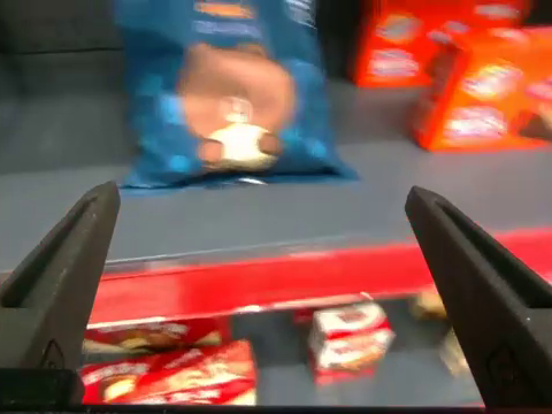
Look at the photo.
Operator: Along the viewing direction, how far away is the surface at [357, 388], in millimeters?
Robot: 614 millimeters.
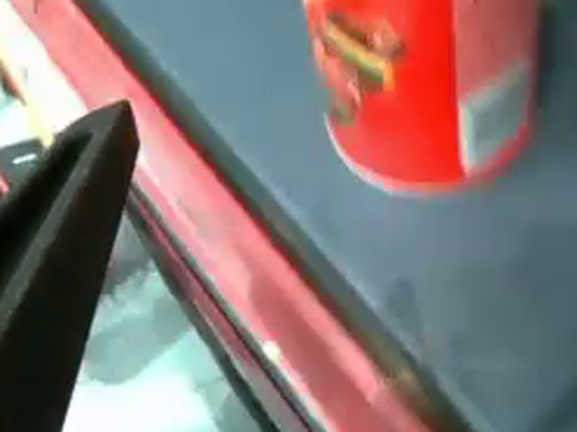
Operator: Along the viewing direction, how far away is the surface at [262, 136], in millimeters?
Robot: 267 millimeters.
